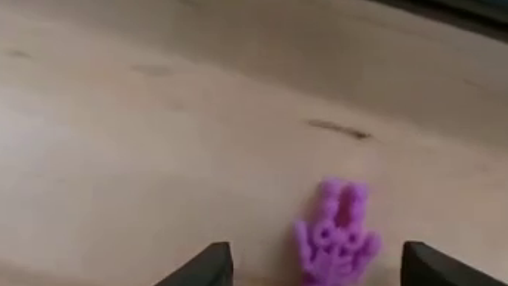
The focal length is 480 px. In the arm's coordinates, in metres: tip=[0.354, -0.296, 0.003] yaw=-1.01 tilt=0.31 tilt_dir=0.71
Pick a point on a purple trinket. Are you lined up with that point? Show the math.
Purple trinket: pixel (328, 255)
Spot straight below the gripper: (323, 256)
Gap right in the image ≈ 0.001 m
Gap up in the image ≈ 0.000 m
Image right, in the arm's axes = (cos(yaw), sin(yaw)) = (cos(-1.01), sin(-1.01)) = (0.532, -0.847)
Image up, in the arm's axes = (-sin(yaw), cos(yaw)) = (0.847, 0.532)
Move = gap right × image right + gap up × image up = 0.001 × (0.532, -0.847) + 0.000 × (0.847, 0.532) = (0.001, -0.001) m
New position = tip + move = (0.354, -0.296) + (0.001, -0.001) = (0.355, -0.297) m
Length of the move = √(0.001² + (-0.001)²) = 0.001 m
Lined up (within 0.02 m)? 0.001 < 0.02, so yes
